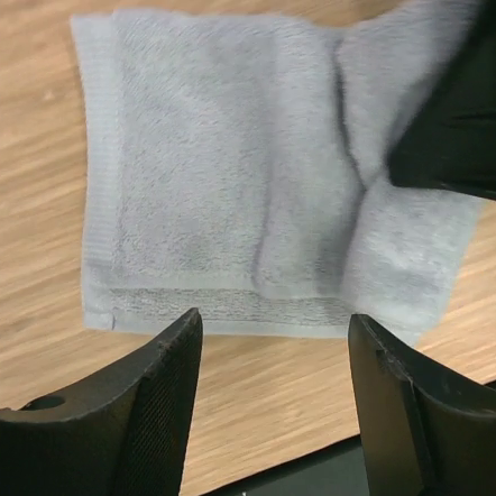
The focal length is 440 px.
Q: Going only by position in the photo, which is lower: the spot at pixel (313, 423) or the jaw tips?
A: the spot at pixel (313, 423)
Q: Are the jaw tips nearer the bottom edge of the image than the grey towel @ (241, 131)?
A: yes
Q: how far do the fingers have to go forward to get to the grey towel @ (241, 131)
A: 9.3 centimeters
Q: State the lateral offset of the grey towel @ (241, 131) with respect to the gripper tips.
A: 1.7 centimeters left
